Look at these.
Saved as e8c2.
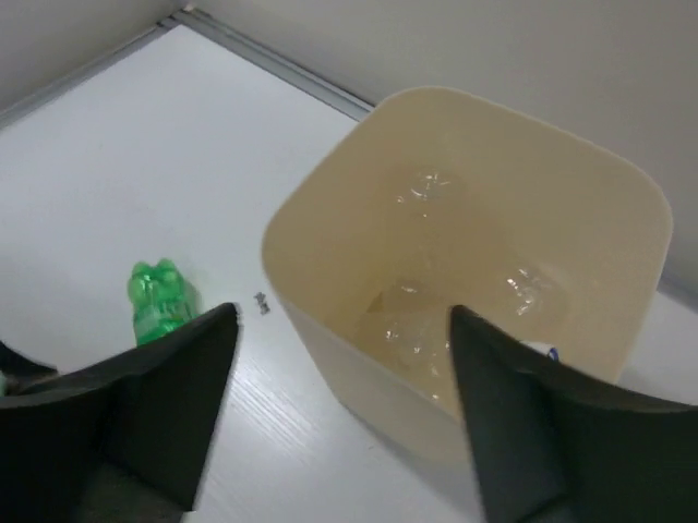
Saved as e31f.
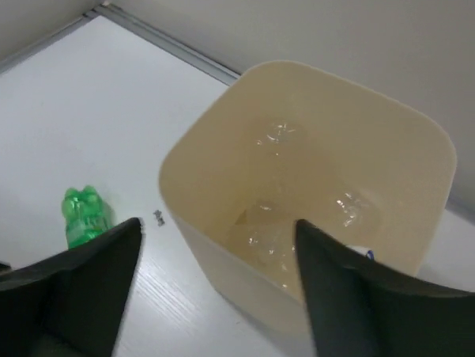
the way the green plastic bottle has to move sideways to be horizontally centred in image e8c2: right.
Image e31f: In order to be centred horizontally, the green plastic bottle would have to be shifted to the right.
